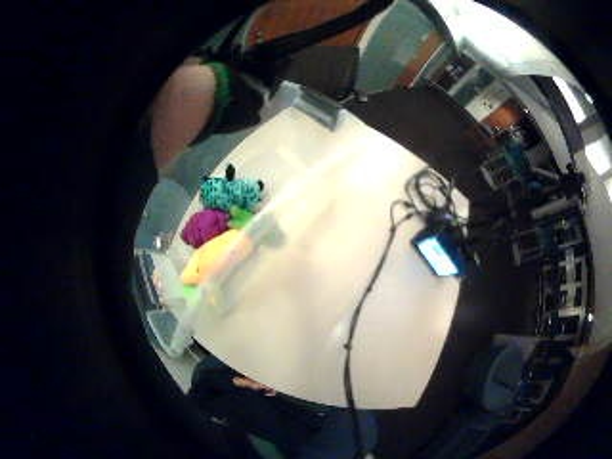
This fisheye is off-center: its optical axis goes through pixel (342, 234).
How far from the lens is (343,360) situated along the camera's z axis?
0.820 ft

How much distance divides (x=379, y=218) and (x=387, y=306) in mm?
212

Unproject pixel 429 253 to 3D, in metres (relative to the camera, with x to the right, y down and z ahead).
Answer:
(0.208, 0.045, 0.313)

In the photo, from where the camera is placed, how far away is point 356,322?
0.908 ft

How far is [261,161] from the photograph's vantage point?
0.873 ft

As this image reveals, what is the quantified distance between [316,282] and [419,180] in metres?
0.419

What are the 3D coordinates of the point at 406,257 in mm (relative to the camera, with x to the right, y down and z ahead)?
(160, 57, 342)

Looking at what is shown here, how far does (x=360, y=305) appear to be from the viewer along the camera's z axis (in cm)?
29.0

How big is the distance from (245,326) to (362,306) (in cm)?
26.5

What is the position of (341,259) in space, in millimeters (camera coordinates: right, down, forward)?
(-2, 54, 315)

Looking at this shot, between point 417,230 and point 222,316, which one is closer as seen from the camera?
point 222,316

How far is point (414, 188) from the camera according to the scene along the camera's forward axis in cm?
40.0

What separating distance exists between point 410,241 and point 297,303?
1.007 ft

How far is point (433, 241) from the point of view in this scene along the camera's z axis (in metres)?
0.283

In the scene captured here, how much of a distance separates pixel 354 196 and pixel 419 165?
285 millimetres

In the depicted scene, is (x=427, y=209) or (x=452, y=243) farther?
(x=427, y=209)

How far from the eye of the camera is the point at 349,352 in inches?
9.94

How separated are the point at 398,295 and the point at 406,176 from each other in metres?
0.344

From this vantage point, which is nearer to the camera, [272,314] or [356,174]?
[272,314]

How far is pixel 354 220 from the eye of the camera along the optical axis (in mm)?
344

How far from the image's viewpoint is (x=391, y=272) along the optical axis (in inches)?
12.84
